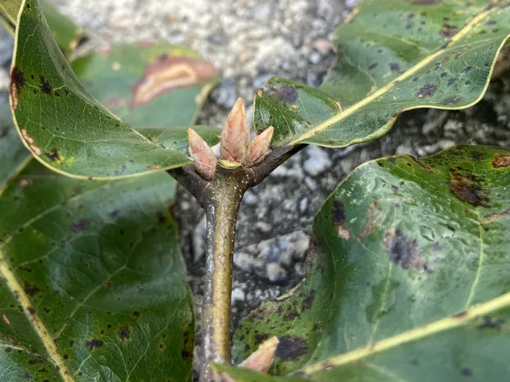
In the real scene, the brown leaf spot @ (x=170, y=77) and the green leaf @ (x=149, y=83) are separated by 4 mm, point to point.
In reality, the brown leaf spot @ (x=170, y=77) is 6 mm wide.
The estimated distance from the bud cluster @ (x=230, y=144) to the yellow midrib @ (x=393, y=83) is 26 mm.
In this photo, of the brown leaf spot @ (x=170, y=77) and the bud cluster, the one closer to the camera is the bud cluster.
